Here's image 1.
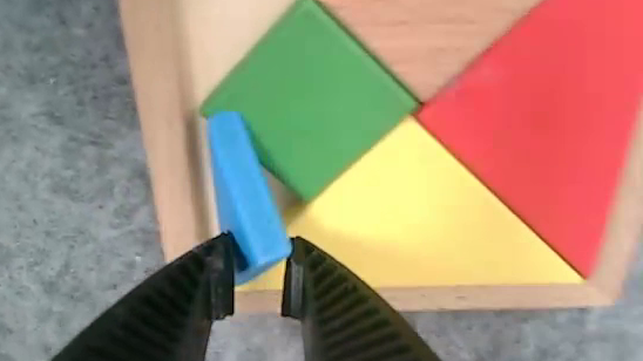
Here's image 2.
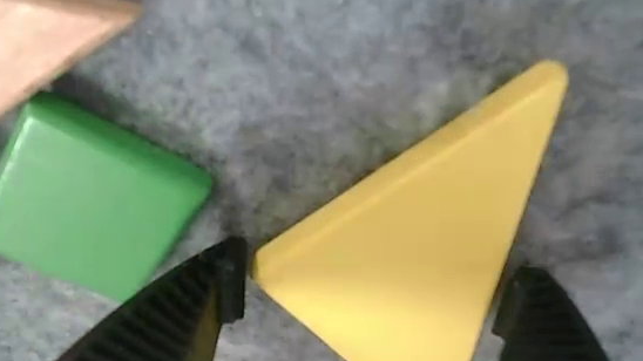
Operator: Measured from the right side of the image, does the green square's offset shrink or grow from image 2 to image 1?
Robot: shrink
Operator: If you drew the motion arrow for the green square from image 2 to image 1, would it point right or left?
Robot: right
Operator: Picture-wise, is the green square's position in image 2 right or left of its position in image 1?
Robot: left
